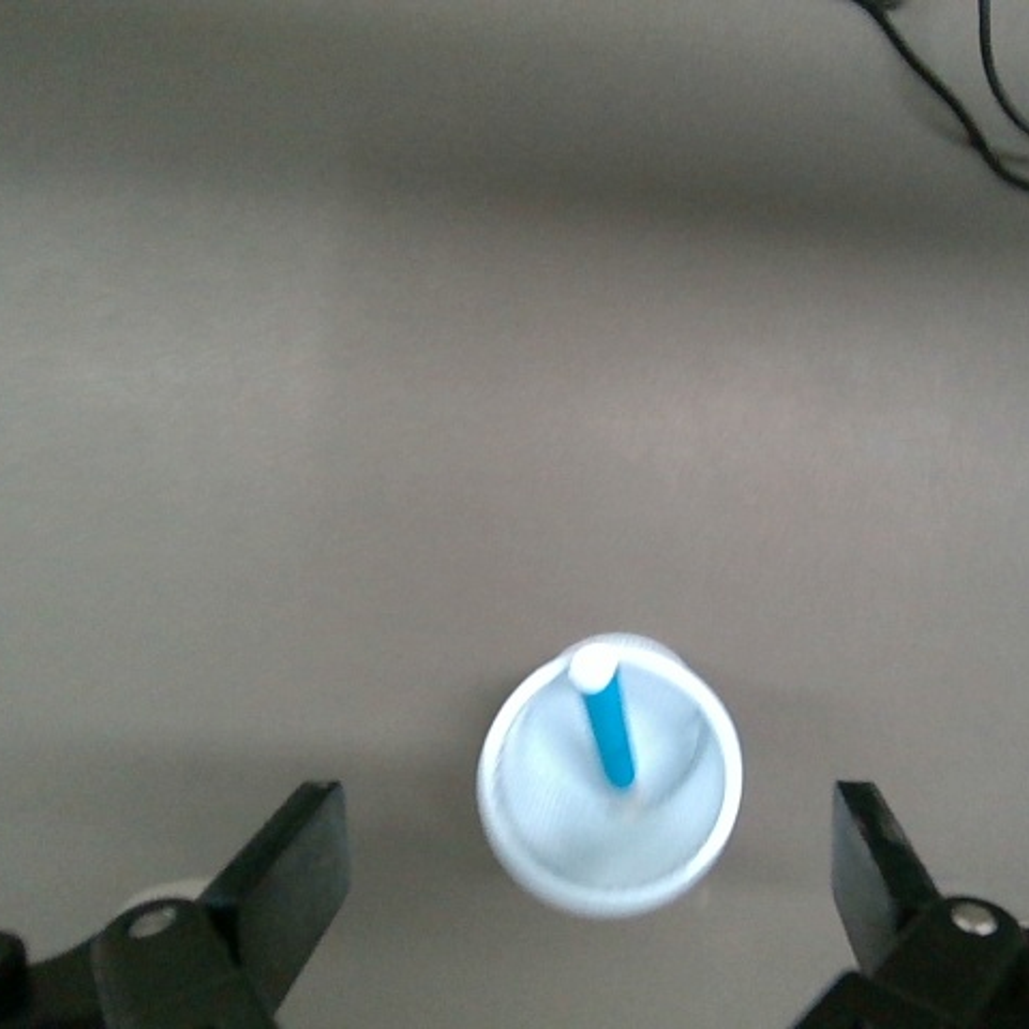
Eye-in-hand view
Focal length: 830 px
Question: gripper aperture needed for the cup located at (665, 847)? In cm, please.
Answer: 9.2

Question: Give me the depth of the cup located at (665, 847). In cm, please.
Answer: 31.9

